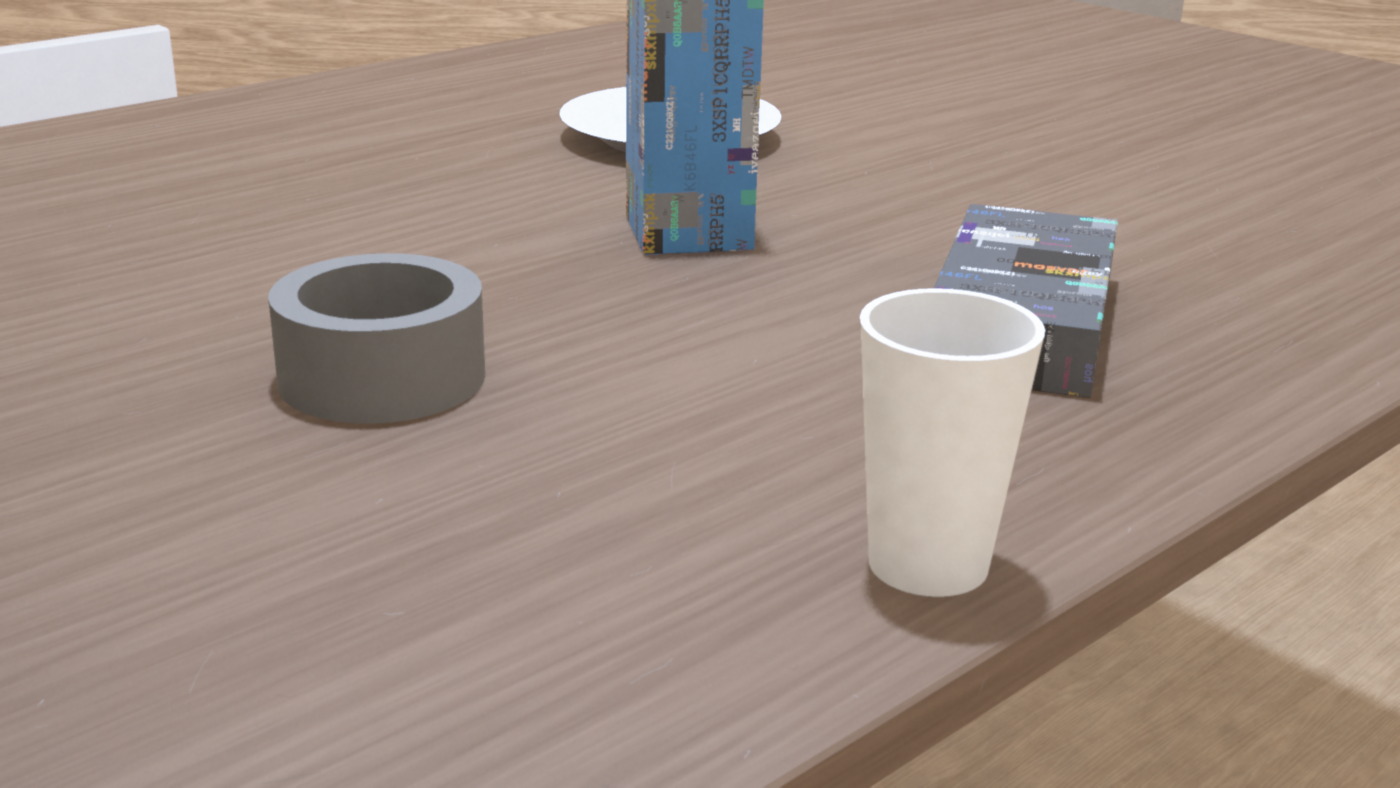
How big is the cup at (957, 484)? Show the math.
Actual size ~ 12.1 cm
Opposite edges: (950, 290), (961, 593)
Size in pixels = sqrt((961 - 950)**2 + (593 - 290)**2) = 303 px
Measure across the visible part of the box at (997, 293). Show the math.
Actual size ~ 8.7 cm
Opposite edges: (935, 285), (1104, 309)
Size in pixels = sqrt((1104 - 935)**2 + (309 - 285)**2) = 171 px
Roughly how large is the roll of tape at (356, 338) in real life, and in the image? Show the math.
Actual size ~ 10.0 cm
Opposite edges: (273, 344), (483, 331)
Size in pixels = sqrt((483 - 273)**2 + (344 - 331)**2) = 210 px
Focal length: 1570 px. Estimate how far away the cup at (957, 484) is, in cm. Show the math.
Depth = focal length * actual size / size in pixels = 1570 * 12.1 / 303 = 62.7 cm
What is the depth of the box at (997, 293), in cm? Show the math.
Depth = focal length * actual size / size in pixels = 1570 * 8.7 / 171 = 79.9 cm
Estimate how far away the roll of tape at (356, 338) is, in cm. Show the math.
Depth = focal length * actual size / size in pixels = 1570 * 10.0 / 210 = 74.8 cm
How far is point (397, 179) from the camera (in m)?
1.089
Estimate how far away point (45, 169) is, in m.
1.092
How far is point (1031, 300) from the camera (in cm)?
80.6
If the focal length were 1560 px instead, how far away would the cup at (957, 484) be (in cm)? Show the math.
Depth = focal length * actual size / size in pixels = 1560 * 12.1 / 303 = 62.3 cm
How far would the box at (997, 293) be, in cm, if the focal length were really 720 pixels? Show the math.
Depth = focal length * actual size / size in pixels = 720 * 8.7 / 171 = 36.6 cm
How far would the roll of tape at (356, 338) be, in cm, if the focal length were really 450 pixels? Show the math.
Depth = focal length * actual size / size in pixels = 450 * 10.0 / 210 = 21.4 cm
